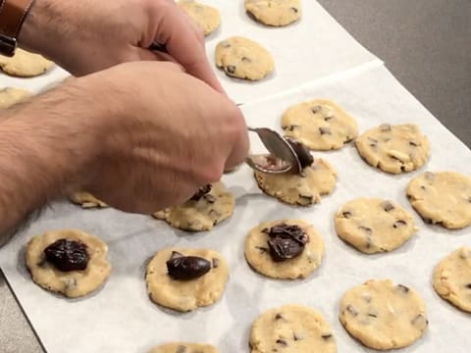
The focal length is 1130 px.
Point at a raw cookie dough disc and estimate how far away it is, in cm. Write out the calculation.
Pixel: (73, 277)
Endpoints: (26, 257), (109, 271)
Size in the image = sqrt((109 - 26)^2 + (271 - 257)^2) = 84 px
Physical size: about 6.4 cm
Distance from the camera = focal length * physical size / size in the image = 1130 * 6.4 / 84 = 86.1 cm
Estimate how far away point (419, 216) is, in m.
0.930
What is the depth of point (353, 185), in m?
0.948
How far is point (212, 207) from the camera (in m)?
0.911
